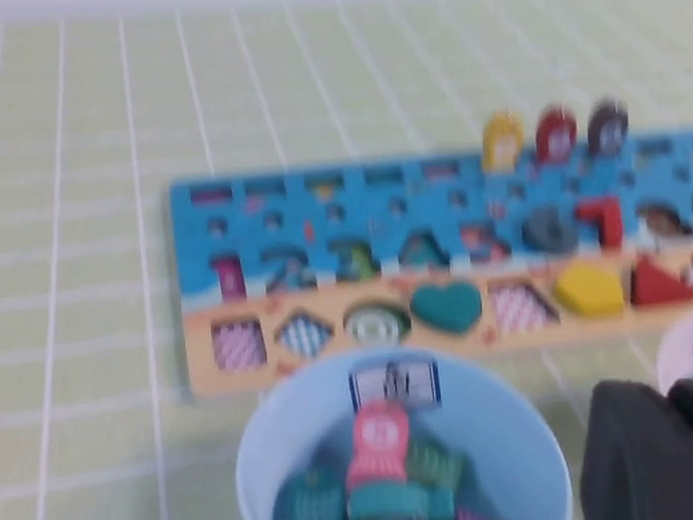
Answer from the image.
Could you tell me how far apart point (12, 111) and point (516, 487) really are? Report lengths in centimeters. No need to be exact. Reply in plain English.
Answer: My estimate is 46 centimetres.
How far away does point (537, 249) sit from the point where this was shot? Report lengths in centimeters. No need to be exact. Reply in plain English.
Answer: Maybe 47 centimetres.
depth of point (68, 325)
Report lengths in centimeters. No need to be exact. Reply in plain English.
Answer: Somewhere near 42 centimetres.
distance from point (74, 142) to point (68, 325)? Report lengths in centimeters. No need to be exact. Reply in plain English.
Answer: They're about 19 centimetres apart.
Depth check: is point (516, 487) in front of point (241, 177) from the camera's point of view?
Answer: yes
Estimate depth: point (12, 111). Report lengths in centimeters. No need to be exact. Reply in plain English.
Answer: Roughly 59 centimetres from the viewpoint.
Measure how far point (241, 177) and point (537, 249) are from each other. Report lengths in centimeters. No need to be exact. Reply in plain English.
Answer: Close to 19 centimetres.
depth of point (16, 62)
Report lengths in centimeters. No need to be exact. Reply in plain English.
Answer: I'd say 65 centimetres.
